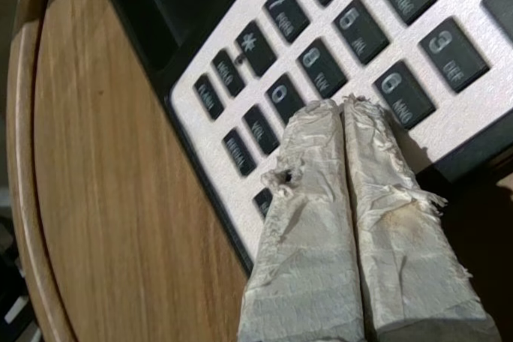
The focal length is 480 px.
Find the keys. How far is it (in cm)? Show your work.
Location: (356, 29)
Edges: (345, 9), (377, 54)
Apparent size = √((377 − 345)² + (54 − 9)²) = 55 px
Actual size ≈ 1.6 cm
Depth = focal length × actual size ÷ apparent size = 480 × 1.6 ÷ 55 = 14.0 cm
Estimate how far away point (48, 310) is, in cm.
26.8
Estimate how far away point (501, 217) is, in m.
0.149
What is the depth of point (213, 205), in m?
0.168
